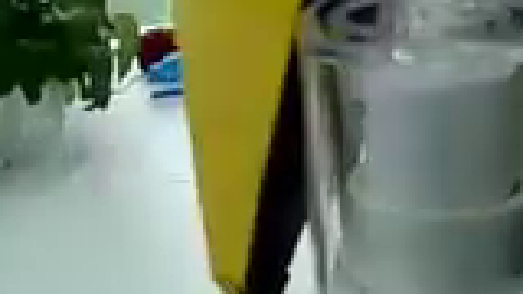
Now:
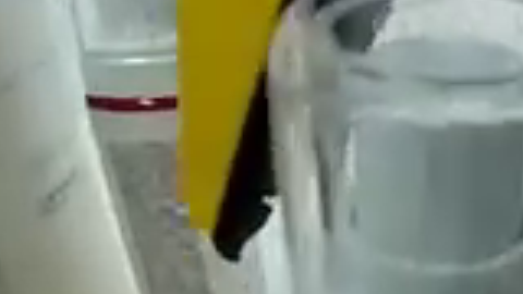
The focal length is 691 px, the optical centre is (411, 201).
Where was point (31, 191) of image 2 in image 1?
out of view
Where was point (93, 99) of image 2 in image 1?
out of view
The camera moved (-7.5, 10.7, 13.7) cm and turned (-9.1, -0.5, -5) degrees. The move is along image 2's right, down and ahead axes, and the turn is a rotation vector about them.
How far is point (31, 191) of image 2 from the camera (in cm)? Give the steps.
Same point in image 1: out of view, so can't triangulate
Estimated depth: about 14.8 cm
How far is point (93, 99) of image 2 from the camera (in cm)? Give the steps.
Same point in image 1: out of view, so can't triangulate
Estimated depth: about 13.0 cm
